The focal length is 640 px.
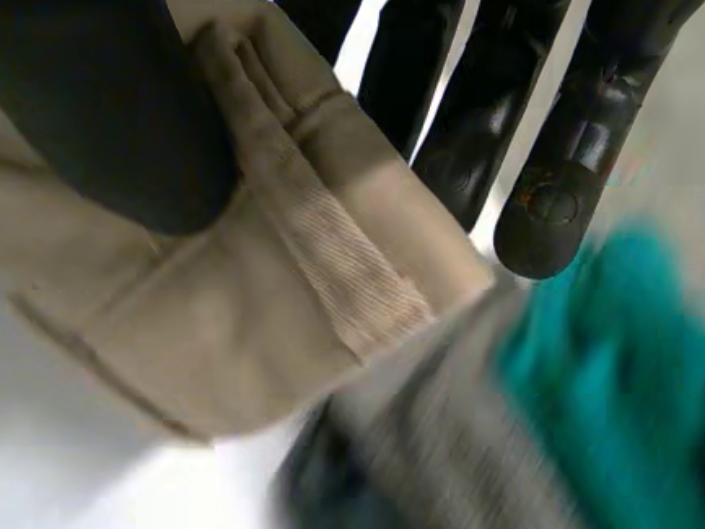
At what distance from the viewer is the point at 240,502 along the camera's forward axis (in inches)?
9.28

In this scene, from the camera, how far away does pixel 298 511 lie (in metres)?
0.256

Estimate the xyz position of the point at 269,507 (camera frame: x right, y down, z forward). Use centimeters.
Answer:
(-3.2, 9.3, 24.7)

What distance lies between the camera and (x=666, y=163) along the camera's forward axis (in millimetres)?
598

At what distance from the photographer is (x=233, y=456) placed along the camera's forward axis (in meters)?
0.241

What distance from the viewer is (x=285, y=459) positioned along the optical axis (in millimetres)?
256

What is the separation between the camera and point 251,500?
241mm

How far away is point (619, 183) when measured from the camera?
62.0 centimetres

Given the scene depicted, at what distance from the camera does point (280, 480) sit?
0.830 feet

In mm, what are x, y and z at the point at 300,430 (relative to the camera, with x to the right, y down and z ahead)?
(-21, 68, 263)

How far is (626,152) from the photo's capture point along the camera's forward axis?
0.610 m

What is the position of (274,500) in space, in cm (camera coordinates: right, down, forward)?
(-3.1, 9.2, 25.0)
